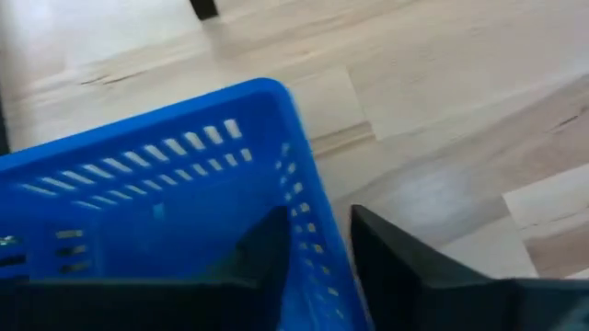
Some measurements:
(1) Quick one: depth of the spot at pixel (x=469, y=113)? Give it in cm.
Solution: Estimated at 16.5 centimetres.
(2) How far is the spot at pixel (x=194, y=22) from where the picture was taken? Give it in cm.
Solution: Estimated at 17.4 centimetres.
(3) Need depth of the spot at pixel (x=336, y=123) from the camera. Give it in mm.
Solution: The camera is 164 millimetres from the spot at pixel (x=336, y=123).
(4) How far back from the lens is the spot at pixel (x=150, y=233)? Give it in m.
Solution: I'd say 0.149 metres.
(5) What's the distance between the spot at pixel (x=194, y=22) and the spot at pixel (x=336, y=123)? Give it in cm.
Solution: 10.2 centimetres or so.
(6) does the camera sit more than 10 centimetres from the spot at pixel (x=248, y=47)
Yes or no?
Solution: yes
